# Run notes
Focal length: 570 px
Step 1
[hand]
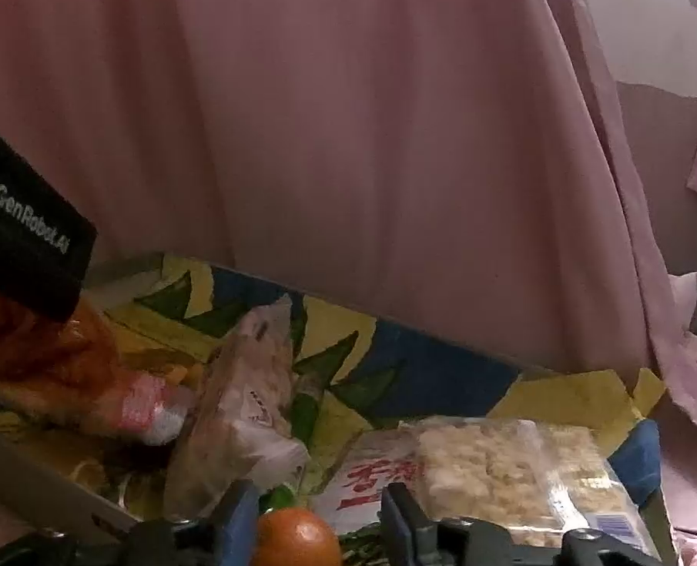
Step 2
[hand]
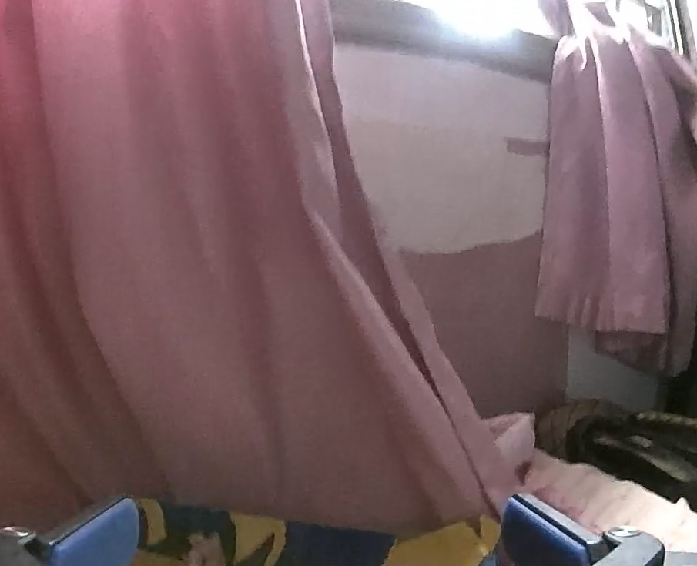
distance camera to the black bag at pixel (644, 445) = 0.522 meters
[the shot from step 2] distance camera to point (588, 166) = 0.716 meters
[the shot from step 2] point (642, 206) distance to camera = 0.667 meters
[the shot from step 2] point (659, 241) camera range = 0.661 meters
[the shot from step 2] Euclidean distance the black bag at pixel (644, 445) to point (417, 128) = 0.444 meters
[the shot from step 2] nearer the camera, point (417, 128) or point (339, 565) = point (339, 565)
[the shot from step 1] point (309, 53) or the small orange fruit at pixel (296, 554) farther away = point (309, 53)
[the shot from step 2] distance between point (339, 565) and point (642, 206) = 0.559 meters
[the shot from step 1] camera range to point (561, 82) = 0.306 meters
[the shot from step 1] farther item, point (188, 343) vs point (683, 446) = point (188, 343)
